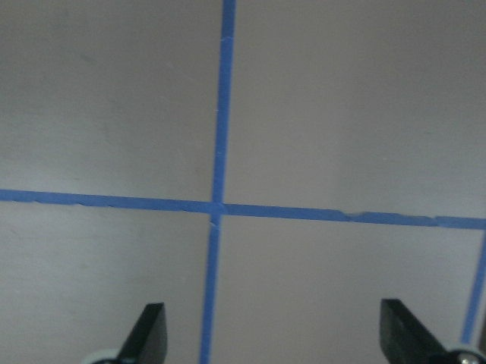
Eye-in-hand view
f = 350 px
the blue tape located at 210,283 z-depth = 31.3 cm
